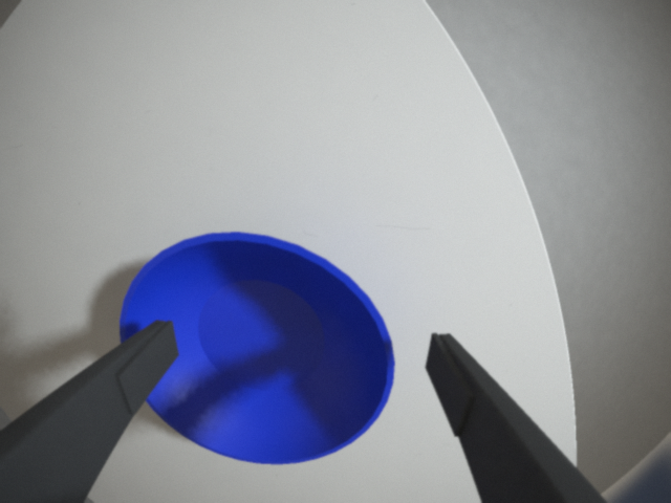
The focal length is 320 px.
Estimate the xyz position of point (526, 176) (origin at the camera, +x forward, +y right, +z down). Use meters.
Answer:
(1.065, 0.751, -0.294)

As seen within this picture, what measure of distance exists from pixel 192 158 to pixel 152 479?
10.32 inches

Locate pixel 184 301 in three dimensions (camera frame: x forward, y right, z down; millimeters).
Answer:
(135, -71, 23)

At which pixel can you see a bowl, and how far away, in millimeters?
[262, 347], 149 millimeters

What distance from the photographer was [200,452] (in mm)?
177

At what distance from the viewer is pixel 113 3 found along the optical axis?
101mm

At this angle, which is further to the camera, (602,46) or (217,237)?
(602,46)

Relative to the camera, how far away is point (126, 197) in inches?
5.15

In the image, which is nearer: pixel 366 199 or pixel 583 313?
pixel 366 199

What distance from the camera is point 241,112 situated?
124 mm

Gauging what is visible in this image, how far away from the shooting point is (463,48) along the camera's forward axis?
932mm

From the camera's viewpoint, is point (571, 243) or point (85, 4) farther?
point (571, 243)

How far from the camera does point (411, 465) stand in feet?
0.61

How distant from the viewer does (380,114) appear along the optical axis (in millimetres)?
126

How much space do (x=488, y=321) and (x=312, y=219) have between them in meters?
0.11

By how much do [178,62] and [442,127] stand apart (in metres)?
0.12

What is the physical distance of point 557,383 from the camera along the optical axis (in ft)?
0.56

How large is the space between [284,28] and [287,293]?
0.394 ft
